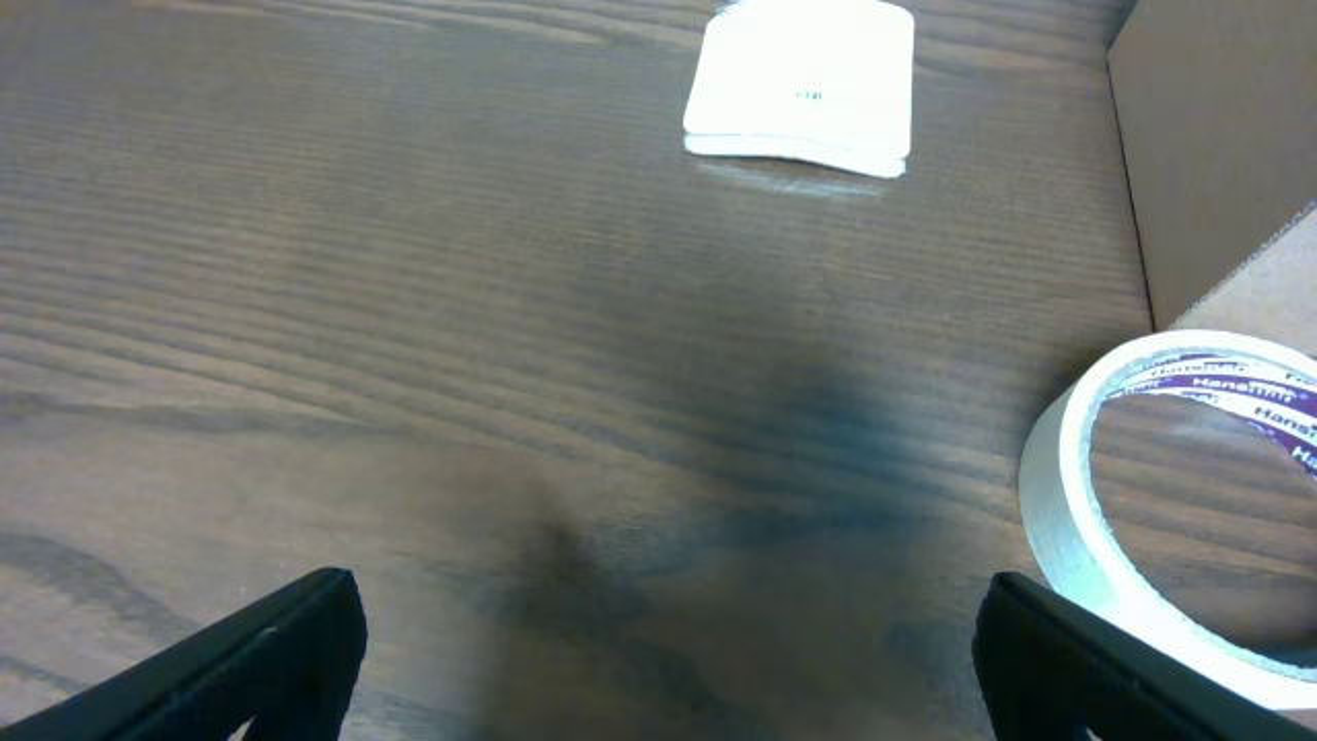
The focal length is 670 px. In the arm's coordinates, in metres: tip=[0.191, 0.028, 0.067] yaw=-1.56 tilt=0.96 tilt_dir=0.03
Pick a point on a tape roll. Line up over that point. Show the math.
Tape roll: at (1231, 371)
Where the gripper would land: (668, 663)
Gap right in the image ≈ 0.152 m
Gap up in the image ≈ 0.070 m
Image right, in the arm's axes = (cos(yaw), sin(yaw)) = (cos(-1.56), sin(-1.56)) = (0.011, -1.000)
Image up, in the arm's axes = (-sin(yaw), cos(yaw)) = (1.000, 0.011)
Move = gap right × image right + gap up × image up = 0.152 × (0.011, -1.000) + 0.070 × (1.000, 0.011) = (0.072, -0.151) m
Goal = tip + move = (0.191, 0.028) + (0.072, -0.151) = (0.263, -0.123) m
Length of the move = √(0.072² + (-0.151)²) = 0.167 m
Lined up to begin with (within 0.02 m)? 0.167 ≥ 0.02, so no
